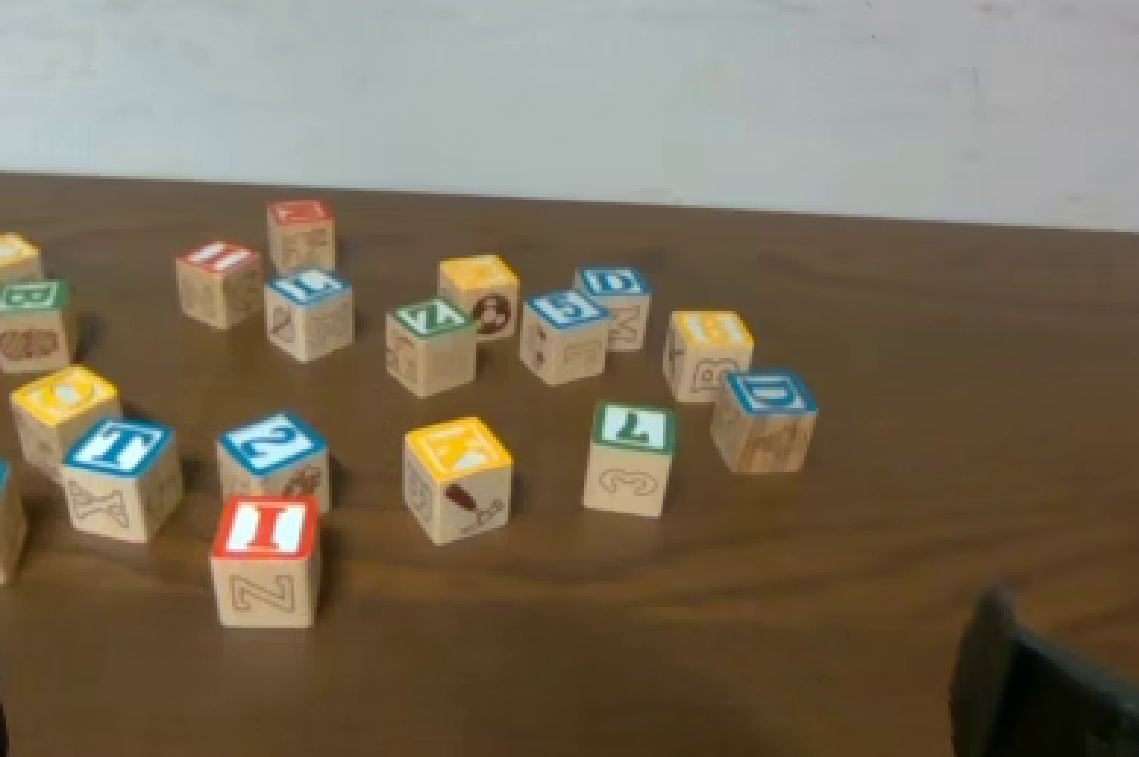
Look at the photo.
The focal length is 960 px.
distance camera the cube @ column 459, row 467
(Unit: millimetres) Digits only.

329

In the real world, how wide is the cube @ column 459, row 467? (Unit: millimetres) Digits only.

40

